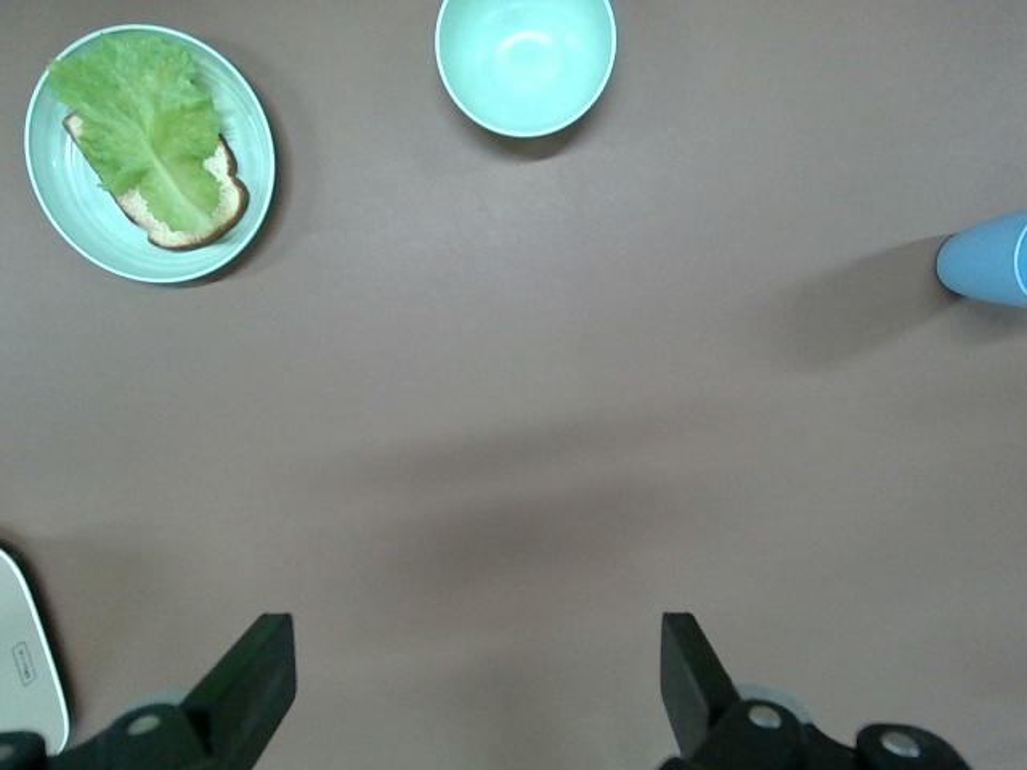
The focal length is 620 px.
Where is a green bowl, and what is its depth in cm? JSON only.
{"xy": [525, 64], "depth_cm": 50.2}
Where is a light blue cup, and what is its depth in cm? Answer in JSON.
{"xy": [982, 265], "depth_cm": 47.3}
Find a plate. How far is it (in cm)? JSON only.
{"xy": [84, 212], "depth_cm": 51.6}
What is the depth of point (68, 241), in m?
0.505
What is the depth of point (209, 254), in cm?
52.7
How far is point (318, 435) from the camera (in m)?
0.561
